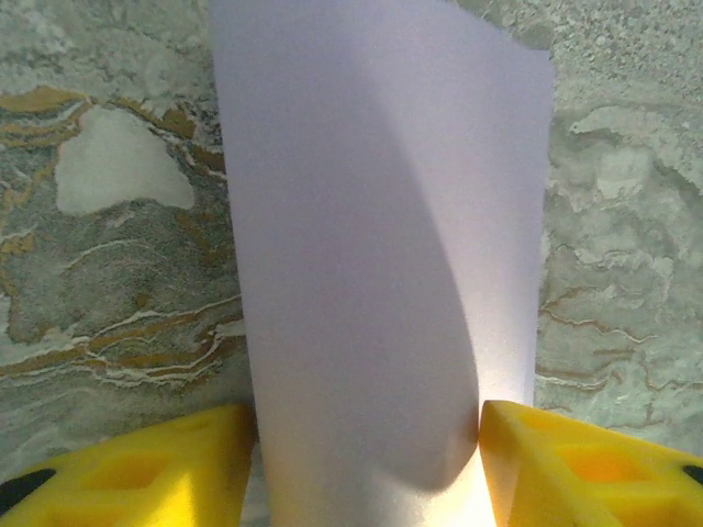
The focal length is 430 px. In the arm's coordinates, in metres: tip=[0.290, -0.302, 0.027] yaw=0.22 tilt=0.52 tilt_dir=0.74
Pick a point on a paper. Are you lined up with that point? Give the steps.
Paper: pixel (387, 121)
Going straight down, the gripper lands at: (362, 426)
Gap right in the image ≈ 0.004 m
Gap up in the image ≈ 0.063 m
Image right, in the arm's axes = (cos(yaw), sin(yaw)) = (cos(0.22), sin(0.22)) = (0.976, 0.218)
Image up, in the arm's axes = (-sin(yaw), cos(yaw)) = (-0.218, 0.976)
Move = gap right · image right + gap up · image up = 0.004 · (0.976, 0.218) + 0.063 · (-0.218, 0.976) = (-0.010, 0.062) m
Goal = tip + move = (0.290, -0.302) + (-0.010, 0.062) = (0.280, -0.240) m
Length of the move = √((-0.010)² + 0.062²) = 0.063 m
Lined up (within 0.02 m)? 0.063 ≥ 0.02, so no
